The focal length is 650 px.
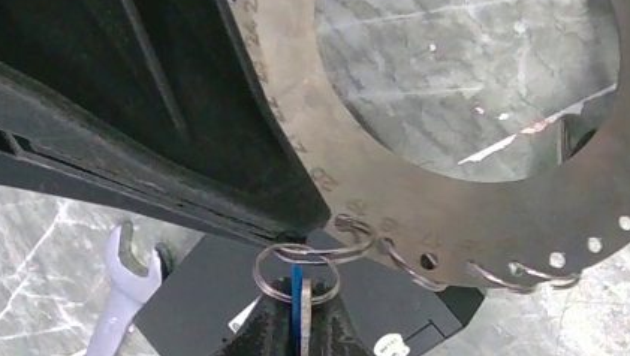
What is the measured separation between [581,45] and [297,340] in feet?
0.521

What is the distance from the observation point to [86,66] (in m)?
0.127

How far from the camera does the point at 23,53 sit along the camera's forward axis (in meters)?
0.120

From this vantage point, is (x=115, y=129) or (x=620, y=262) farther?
(x=620, y=262)

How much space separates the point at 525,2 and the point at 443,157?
0.064 metres

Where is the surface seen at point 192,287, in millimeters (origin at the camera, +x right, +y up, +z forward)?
(-58, -53, 309)

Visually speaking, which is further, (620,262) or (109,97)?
(620,262)

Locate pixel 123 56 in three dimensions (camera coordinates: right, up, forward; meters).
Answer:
(-0.039, 0.024, 0.134)

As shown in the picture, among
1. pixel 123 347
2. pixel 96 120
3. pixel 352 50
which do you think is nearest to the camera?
pixel 96 120

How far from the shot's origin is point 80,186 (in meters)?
0.135

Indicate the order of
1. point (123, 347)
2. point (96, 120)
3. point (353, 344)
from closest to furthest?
1. point (353, 344)
2. point (96, 120)
3. point (123, 347)

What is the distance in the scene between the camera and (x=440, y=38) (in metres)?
0.238

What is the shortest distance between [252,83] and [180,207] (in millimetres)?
33

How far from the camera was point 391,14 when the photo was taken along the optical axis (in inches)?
9.65

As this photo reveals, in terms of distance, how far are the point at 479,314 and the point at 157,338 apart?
0.550 feet

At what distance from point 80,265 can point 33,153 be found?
11.18 inches

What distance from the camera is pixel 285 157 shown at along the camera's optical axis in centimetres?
15.0

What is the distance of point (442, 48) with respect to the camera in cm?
23.8

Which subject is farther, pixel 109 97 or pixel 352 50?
pixel 352 50

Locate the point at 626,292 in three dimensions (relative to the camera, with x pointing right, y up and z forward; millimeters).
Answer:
(113, -42, 229)

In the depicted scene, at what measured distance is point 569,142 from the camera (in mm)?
223

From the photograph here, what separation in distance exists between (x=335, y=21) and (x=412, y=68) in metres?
0.036

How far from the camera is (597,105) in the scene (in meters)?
0.216
